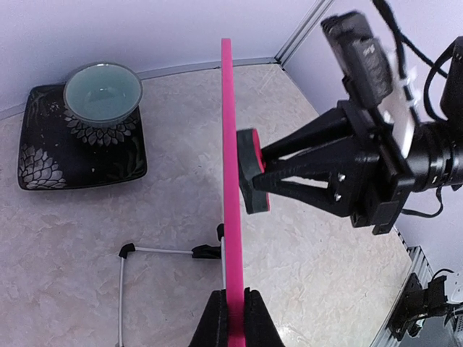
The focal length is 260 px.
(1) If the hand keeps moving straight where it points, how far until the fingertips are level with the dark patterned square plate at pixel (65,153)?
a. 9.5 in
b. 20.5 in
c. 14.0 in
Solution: a
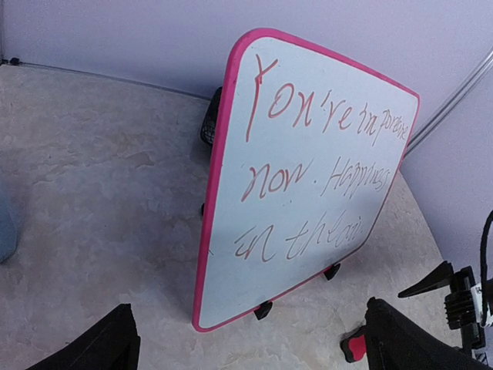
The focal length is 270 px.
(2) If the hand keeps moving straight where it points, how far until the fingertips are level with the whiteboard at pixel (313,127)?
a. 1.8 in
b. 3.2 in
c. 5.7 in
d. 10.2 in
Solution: c
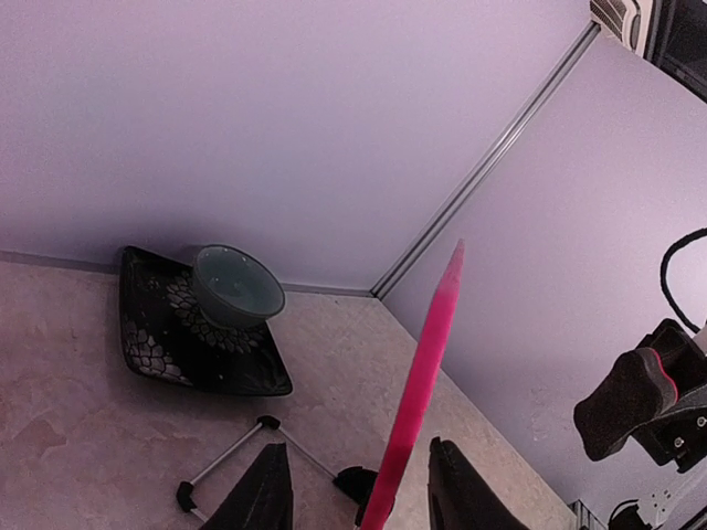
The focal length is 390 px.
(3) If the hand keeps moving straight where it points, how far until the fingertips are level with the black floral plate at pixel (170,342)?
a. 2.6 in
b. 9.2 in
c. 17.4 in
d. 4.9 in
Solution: b
